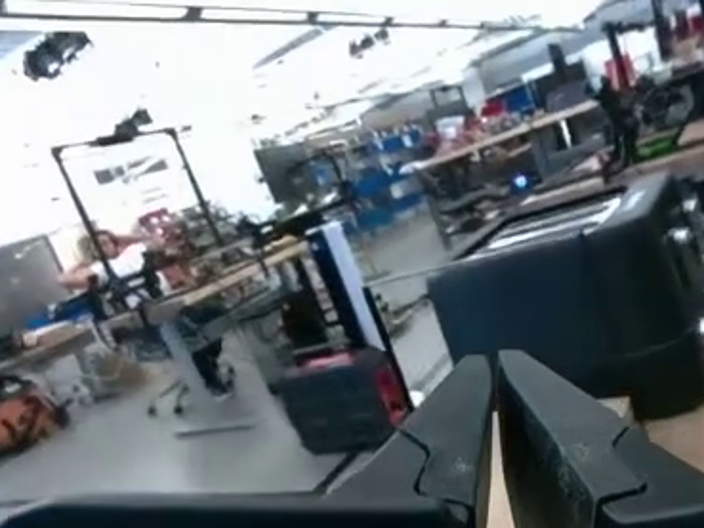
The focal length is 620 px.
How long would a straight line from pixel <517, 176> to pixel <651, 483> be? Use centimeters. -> 498 cm
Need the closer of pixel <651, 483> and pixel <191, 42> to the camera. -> Pixel <651, 483>
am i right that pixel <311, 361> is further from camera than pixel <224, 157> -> No
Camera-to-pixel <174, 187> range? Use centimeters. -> 494 cm
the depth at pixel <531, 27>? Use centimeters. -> 499 cm
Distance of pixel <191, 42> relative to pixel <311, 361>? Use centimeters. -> 316 cm
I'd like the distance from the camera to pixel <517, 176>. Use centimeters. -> 481 cm
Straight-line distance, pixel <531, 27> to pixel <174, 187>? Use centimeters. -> 314 cm
